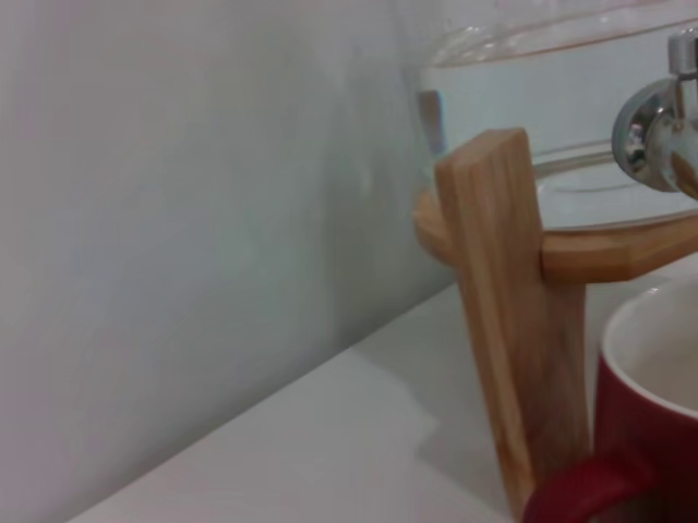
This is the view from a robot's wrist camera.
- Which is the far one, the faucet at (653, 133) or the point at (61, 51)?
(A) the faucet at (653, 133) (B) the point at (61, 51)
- B
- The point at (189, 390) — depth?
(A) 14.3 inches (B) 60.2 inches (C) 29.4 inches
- A
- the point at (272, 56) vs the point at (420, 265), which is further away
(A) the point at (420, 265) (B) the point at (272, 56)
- A
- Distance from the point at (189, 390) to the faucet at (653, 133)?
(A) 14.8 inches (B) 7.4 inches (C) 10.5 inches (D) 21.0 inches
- C
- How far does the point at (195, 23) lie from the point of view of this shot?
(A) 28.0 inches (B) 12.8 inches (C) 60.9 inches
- B
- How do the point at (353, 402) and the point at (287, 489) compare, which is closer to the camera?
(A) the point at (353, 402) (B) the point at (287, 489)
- B
